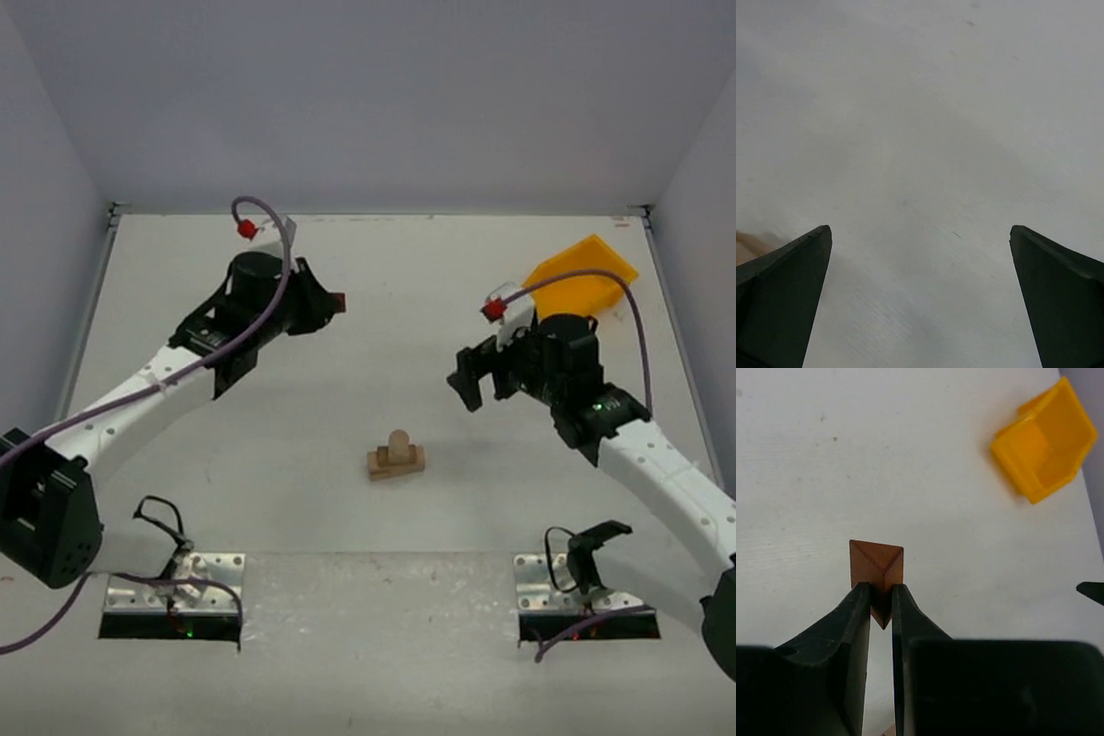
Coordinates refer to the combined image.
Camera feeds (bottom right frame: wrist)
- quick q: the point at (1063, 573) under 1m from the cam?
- Yep.
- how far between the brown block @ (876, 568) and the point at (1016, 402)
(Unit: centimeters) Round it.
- roughly 56cm
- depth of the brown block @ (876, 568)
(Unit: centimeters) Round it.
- It's roughly 14cm from the lens.
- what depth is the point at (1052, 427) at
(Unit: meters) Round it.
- Around 0.59m.
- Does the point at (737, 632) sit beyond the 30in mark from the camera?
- Nope.
